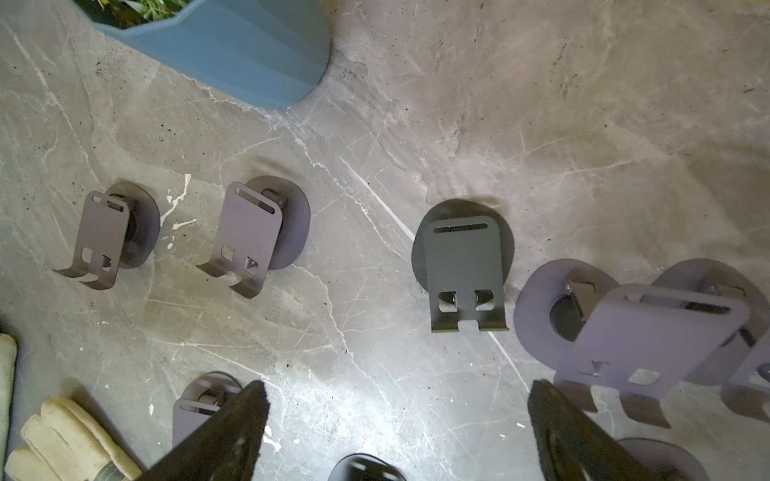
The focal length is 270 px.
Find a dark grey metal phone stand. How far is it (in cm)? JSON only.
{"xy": [463, 237], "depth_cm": 21.8}
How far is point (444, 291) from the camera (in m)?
0.225
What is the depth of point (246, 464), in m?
0.085
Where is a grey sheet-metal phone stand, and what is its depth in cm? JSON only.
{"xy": [118, 229], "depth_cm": 26.7}
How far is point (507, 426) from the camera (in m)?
0.226
